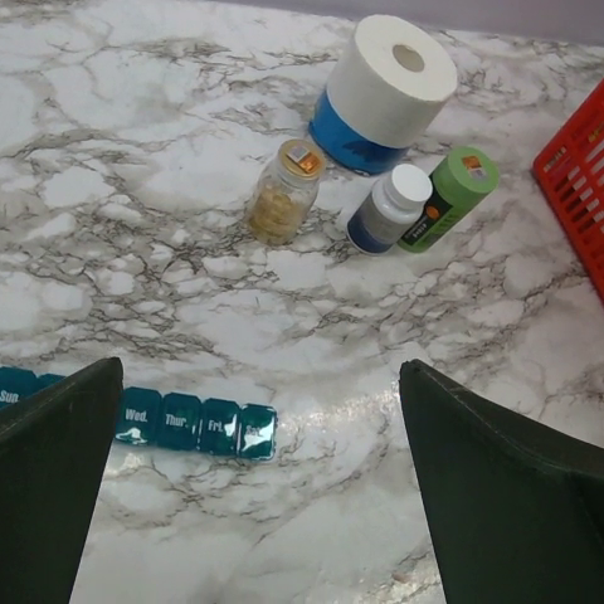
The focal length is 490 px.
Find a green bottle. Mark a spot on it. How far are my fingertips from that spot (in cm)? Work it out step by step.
Where the fingertips would meet: pixel (259, 370), depth ≈ 14.9 cm
Green bottle: pixel (466, 176), depth ≈ 41.2 cm
Forward = object depth - fingertip depth = 41.2 - 14.9 = 26.3 cm
Right of the fingertips ≈ 16.2 cm
Down from the fingertips ≈ -12.9 cm
Straight-line distance = √(forward² + right² + down²) = √(26.3² + 16.2² + (-12.9)²) = 33.5 cm
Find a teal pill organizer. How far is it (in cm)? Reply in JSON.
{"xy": [178, 422], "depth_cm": 35.1}
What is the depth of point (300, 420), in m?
0.402
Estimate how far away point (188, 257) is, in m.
0.430
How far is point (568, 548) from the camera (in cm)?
6.4
